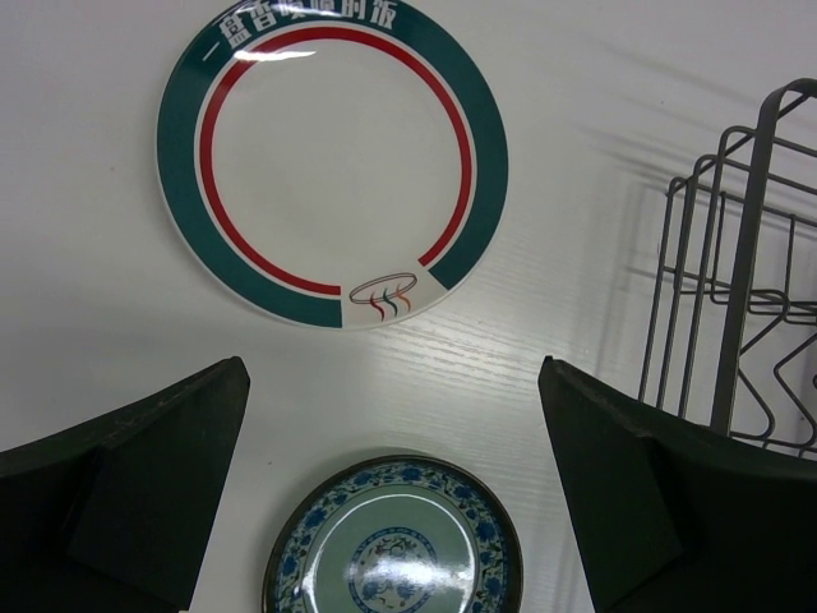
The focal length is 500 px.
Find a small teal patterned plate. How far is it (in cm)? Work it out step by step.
Position in the image: (401, 535)
Edges: (281, 534), (515, 534)
Size in the image = 515 - 281 = 234 px
Real size ≈ 13.8 cm
Depth = focal length × real size / size in the image = 500 × 13.8 / 234 = 29.5 cm
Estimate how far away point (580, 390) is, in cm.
11.7
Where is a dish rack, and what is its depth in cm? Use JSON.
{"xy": [770, 271], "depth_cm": 36.4}
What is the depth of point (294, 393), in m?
0.29
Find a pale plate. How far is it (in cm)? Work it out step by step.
Position in the image: (333, 150)
Edges: (158, 164), (507, 164)
Size in the image = 507 - 158 = 349 px
Real size ≈ 20.3 cm
Depth = focal length × real size / size in the image = 500 × 20.3 / 349 = 29.1 cm
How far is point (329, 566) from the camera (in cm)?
28.4
